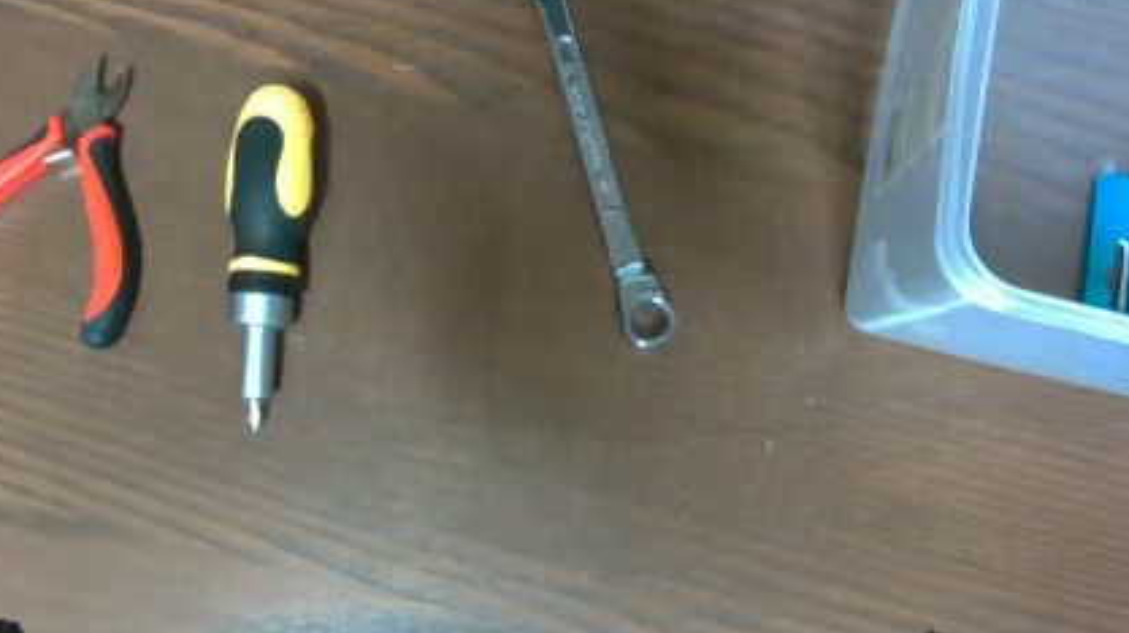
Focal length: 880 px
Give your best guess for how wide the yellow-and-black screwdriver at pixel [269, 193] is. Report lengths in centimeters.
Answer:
Something like 2.4 cm.
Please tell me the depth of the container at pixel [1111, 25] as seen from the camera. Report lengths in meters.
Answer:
Around 0.327 m.
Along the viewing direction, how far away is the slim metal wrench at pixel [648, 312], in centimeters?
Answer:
It's about 31.6 cm away.
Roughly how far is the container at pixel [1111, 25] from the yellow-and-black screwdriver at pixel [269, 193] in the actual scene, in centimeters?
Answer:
Just about 31.8 cm.
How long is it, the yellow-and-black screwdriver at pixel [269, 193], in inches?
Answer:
I'd put the yellow-and-black screwdriver at pixel [269, 193] at 4.3 in.
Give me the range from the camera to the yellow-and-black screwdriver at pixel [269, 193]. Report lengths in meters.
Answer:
0.300 m, roughly.
